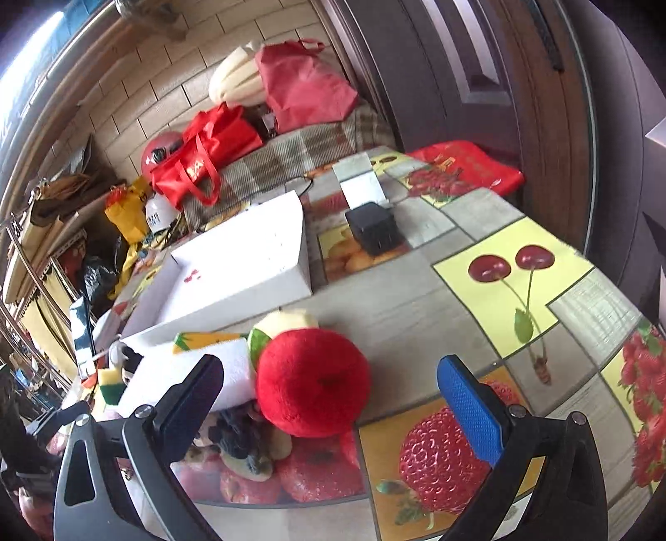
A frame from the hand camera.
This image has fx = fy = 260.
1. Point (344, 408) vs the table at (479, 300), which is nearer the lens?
Point (344, 408) is nearer the lens.
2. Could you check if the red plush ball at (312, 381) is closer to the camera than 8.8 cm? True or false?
false
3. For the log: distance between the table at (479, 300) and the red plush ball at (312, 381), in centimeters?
Somewhere around 13.6 cm.
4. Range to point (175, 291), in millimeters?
Maybe 396 mm.
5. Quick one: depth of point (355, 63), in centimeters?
I'd estimate 60.2 cm.
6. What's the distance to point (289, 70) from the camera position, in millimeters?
Somewhere near 546 mm.
